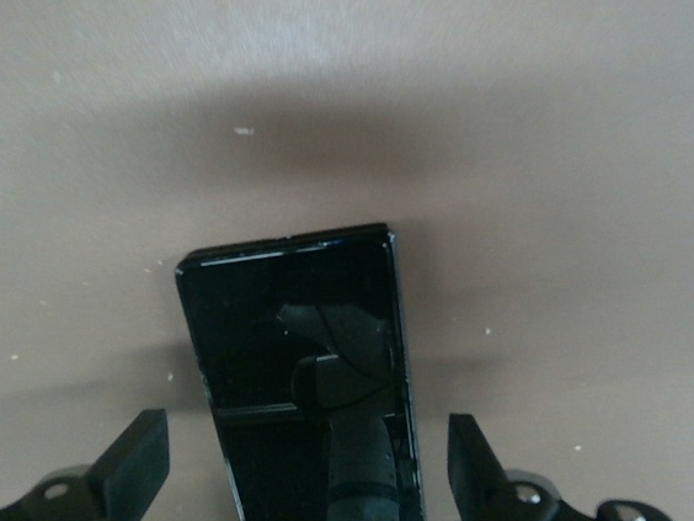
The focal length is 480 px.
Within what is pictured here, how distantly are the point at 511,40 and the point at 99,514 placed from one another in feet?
0.531

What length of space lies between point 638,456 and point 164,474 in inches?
7.24

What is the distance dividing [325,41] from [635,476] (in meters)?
0.210

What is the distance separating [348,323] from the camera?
0.158 m

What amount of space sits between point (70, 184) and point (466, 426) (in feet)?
0.463

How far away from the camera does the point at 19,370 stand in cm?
17.0

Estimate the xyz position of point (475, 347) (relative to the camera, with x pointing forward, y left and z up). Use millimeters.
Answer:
(176, -47, -32)

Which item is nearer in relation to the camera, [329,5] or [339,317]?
[329,5]

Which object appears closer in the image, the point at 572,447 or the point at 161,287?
the point at 161,287

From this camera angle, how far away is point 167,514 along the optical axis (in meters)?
0.195

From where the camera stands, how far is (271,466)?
0.175 m

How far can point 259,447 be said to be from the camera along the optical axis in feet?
0.566

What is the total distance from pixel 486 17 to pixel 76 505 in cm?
16.2

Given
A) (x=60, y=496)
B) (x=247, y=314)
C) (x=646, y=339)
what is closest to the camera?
(x=60, y=496)

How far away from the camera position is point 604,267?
0.547 feet

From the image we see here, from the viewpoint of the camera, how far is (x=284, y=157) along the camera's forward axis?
14.9 cm

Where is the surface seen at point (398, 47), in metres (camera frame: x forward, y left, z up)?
(0.139, -0.015, 0.063)

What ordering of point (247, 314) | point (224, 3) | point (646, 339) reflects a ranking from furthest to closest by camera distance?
point (646, 339), point (247, 314), point (224, 3)

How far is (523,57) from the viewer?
141mm

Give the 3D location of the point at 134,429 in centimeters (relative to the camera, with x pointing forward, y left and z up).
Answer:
(13.5, 6.0, -4.8)

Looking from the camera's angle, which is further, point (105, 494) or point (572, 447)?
point (572, 447)

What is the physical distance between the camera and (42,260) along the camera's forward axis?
6.14 inches

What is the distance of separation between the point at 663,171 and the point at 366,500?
0.155 metres
